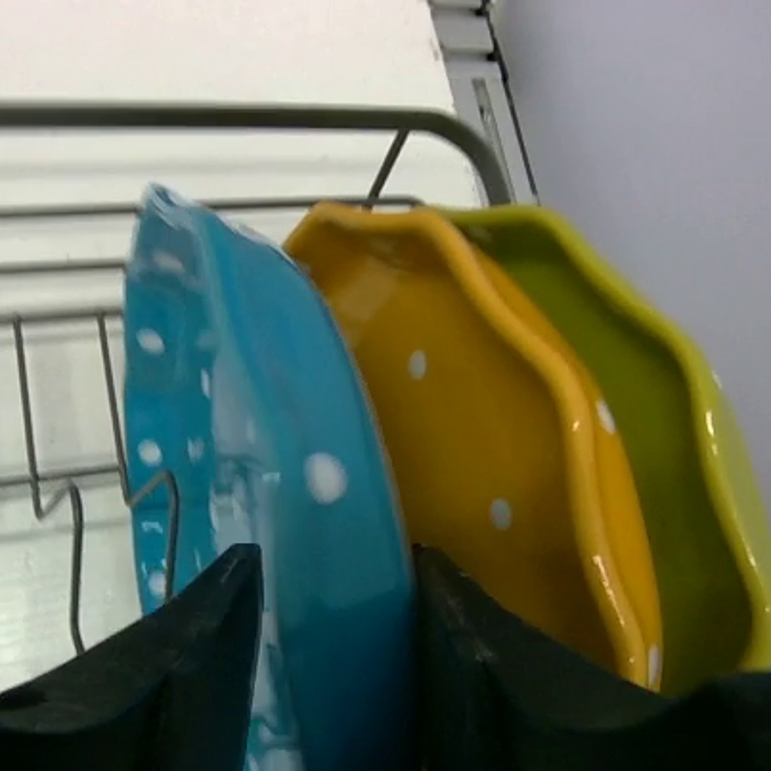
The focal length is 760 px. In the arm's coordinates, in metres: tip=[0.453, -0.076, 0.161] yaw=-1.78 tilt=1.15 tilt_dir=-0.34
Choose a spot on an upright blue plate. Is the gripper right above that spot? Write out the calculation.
Upright blue plate: pixel (253, 381)
Where the gripper would land: (332, 561)
Gap right in the image ≈ -0.021 m
Gap up in the image ≈ 0.024 m
Image right, in the arm's axes = (cos(yaw), sin(yaw)) = (cos(-1.78), sin(-1.78)) = (-0.208, -0.978)
Image up, in the arm's axes = (-sin(yaw), cos(yaw)) = (0.978, -0.208)
Move = gap right · image right + gap up · image up = -0.021 · (-0.208, -0.978) + 0.024 · (0.978, -0.208) = (0.028, 0.016) m
Target = tip + move = (0.453, -0.076) + (0.028, 0.016) = (0.481, -0.060) m
Distance to move = √(0.028² + 0.016²) = 0.032 m
Lined up (within 0.02 m)? 0.032 ≥ 0.02, so no
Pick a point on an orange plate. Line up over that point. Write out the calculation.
Orange plate: pixel (492, 421)
Where the gripper would land: (332, 561)
Gap right in the image ≈ 0.027 m
Gap up in the image ≈ 0.025 m
Image right, in the arm's axes = (cos(yaw), sin(yaw)) = (cos(-1.78), sin(-1.78)) = (-0.208, -0.978)
Image up, in the arm's axes = (-sin(yaw), cos(yaw)) = (0.978, -0.208)
Move = gap right · image right + gap up · image up = 0.027 · (-0.208, -0.978) + 0.025 · (0.978, -0.208) = (0.019, -0.032) m
Target = tip + move = (0.453, -0.076) + (0.019, -0.032) = (0.472, -0.108) m
Distance to move = √(0.019² + (-0.032)²) = 0.037 m
Lined up before the move (within 0.02 m)? 0.037 ≥ 0.02, so no
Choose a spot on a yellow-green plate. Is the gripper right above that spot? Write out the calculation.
Yellow-green plate: pixel (664, 421)
Where the gripper would land: (332, 561)
Gap right in the image ≈ 0.059 m
Gap up in the image ≈ 0.025 m
Image right, in the arm's axes = (cos(yaw), sin(yaw)) = (cos(-1.78), sin(-1.78)) = (-0.208, -0.978)
Image up, in the arm's axes = (-sin(yaw), cos(yaw)) = (0.978, -0.208)
Move = gap right · image right + gap up · image up = 0.059 · (-0.208, -0.978) + 0.025 · (0.978, -0.208) = (0.012, -0.063) m
Target = tip + move = (0.453, -0.076) + (0.012, -0.063) = (0.465, -0.139) m
Distance to move = √(0.012² + (-0.063)²) = 0.064 m
Lined up (within 0.02 m)? 0.064 ≥ 0.02, so no
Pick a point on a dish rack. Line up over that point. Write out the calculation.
Dish rack: pixel (110, 110)
Where the gripper would land: (332, 561)
Gap right in the image ≈ -0.052 m
Gap up in the image ≈ 0.126 m
Image right, in the arm's axes = (cos(yaw), sin(yaw)) = (cos(-1.78), sin(-1.78)) = (-0.208, -0.978)
Image up, in the arm's axes = (-sin(yaw), cos(yaw)) = (0.978, -0.208)
Move = gap right · image right + gap up · image up = -0.052 · (-0.208, -0.978) + 0.126 · (0.978, -0.208) = (0.134, 0.025) m
Target = tip + move = (0.453, -0.076) + (0.134, 0.025) = (0.587, -0.051) m
Distance to move = √(0.134² + 0.025²) = 0.136 m
Lined up before the move (within 0.02 m)? 0.136 ≥ 0.02, so no
